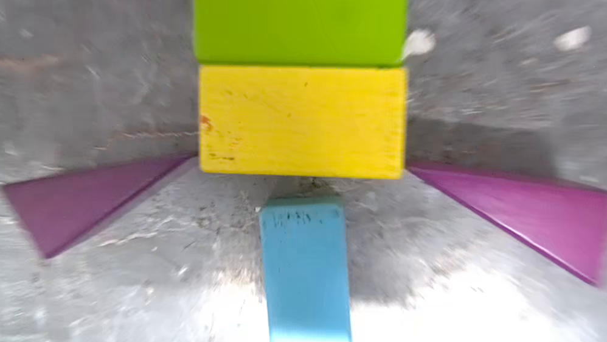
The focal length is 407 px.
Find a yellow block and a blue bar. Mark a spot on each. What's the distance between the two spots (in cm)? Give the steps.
Yellow block: at (299, 119), depth: about 11.8 cm
Blue bar: at (309, 325), depth: about 13.9 cm
Gap across the image: about 6.4 cm
Depth gap = 13.9 - 11.8 = 2.1 cm
Straight-line distance = sqrt(gap across the image^2 + depth gap^2) = sqrt(6.4^2 + 2.1^2) = 6.7 cm
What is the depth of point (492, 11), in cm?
13.9
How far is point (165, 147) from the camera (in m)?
0.15
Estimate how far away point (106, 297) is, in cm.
15.8
